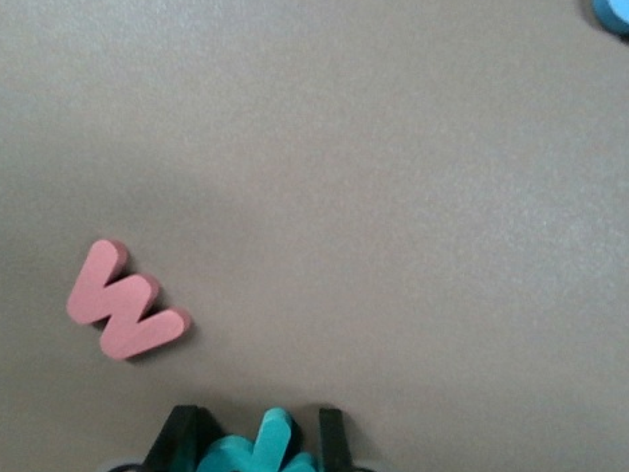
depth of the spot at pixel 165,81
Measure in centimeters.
15.1 centimeters

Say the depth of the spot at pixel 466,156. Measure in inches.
6.0 inches

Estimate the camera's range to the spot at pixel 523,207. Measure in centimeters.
15.4 centimeters

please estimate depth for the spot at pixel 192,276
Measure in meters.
0.153 meters

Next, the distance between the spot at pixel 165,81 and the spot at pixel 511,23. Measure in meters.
0.101 meters

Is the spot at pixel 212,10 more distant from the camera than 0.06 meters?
Yes

